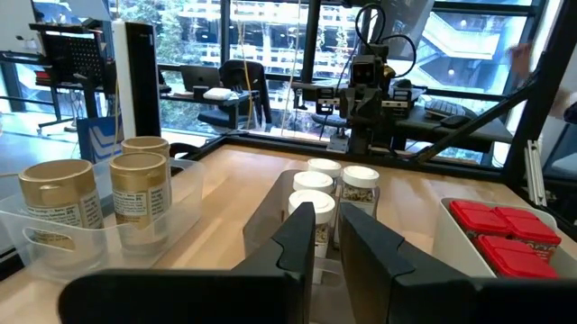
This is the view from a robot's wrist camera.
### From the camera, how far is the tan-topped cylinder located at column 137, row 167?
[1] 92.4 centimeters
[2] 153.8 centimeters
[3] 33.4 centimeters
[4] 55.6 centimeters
3

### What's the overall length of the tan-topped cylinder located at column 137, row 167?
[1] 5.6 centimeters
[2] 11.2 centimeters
2

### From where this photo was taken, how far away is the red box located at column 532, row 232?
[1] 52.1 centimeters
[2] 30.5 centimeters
2

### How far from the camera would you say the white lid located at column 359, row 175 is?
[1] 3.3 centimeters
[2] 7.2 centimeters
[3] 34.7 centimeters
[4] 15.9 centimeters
3

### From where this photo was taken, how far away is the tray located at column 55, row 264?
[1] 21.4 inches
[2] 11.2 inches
2

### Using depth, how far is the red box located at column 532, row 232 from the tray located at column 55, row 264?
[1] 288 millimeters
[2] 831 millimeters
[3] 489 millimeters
3

